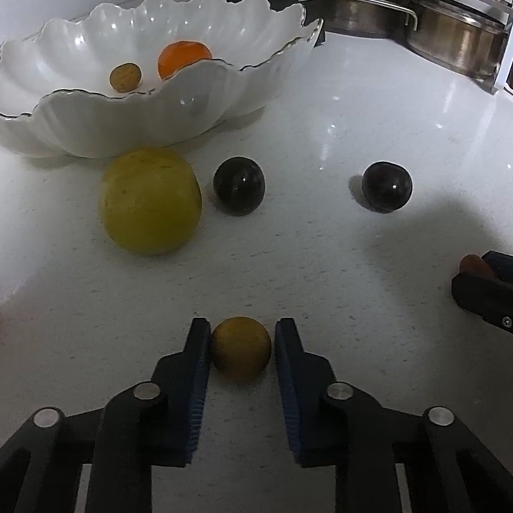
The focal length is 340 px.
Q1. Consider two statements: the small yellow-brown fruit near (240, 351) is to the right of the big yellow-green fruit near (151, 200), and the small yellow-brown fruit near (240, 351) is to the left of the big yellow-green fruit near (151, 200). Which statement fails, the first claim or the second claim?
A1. the second claim

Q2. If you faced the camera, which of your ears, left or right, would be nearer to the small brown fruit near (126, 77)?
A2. right

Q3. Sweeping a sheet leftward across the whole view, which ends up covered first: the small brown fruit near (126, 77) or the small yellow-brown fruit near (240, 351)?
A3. the small yellow-brown fruit

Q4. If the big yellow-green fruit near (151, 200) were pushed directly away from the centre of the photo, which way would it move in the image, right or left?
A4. left

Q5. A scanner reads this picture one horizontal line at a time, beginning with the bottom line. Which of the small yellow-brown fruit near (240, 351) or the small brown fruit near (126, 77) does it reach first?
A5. the small yellow-brown fruit

